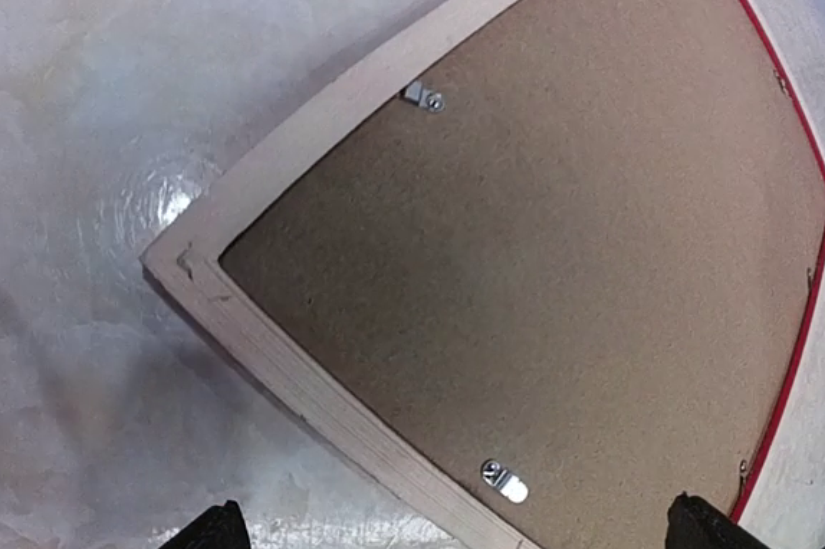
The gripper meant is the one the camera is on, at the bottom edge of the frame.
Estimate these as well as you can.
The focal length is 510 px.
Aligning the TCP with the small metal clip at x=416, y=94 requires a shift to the left.
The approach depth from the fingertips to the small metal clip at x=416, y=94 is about 12 centimetres.
